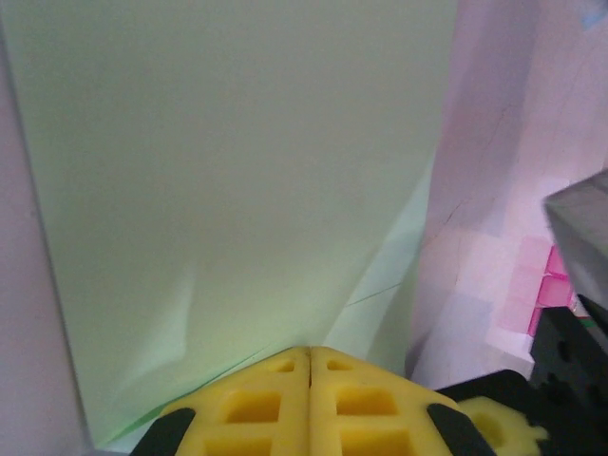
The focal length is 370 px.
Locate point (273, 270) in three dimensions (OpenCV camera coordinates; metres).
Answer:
(-0.007, 0.009, 0.081)

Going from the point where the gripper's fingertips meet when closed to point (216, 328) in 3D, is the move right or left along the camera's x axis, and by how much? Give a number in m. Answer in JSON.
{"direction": "left", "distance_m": 0.019}

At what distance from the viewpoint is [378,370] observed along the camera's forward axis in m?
0.077

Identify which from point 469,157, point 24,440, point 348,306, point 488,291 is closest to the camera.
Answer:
point 24,440

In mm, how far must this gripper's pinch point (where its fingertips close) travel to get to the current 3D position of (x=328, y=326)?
12

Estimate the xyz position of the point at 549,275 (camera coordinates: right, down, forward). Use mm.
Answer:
(209, 41, 316)

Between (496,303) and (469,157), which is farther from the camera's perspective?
(496,303)

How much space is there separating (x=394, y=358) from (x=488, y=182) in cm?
9.3

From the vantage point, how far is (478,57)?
13.6 cm

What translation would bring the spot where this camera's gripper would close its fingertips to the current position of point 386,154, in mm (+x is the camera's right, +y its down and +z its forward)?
(21, -55, 10)

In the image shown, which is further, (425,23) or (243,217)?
(425,23)

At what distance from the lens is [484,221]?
0.582ft

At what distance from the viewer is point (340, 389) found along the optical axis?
71 mm

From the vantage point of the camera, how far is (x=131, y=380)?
0.063 meters

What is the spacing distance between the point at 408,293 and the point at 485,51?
9.5 cm

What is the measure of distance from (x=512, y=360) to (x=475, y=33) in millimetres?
267

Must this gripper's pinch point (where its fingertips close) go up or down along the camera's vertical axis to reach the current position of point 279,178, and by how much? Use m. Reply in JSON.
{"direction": "up", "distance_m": 0.045}

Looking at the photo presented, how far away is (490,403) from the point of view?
4.29 inches

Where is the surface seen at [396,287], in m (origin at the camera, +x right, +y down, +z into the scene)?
(0.031, 0.020, 0.124)

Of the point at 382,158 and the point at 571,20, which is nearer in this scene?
the point at 382,158

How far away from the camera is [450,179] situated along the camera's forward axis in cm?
14.0

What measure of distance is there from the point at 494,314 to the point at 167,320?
0.718ft

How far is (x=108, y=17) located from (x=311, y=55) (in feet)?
0.127

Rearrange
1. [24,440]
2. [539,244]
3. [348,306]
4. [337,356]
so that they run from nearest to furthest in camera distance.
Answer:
[24,440]
[337,356]
[348,306]
[539,244]

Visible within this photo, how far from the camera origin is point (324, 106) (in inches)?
3.23

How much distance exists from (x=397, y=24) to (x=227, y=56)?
0.180ft

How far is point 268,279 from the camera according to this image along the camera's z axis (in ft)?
0.263
